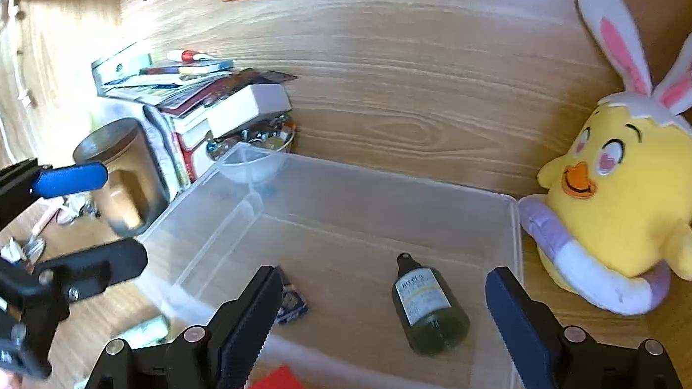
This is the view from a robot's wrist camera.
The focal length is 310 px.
Operator: Quick check: width of the dark green dropper bottle at [430, 317] in inches? Digits only.
Robot: 1.5
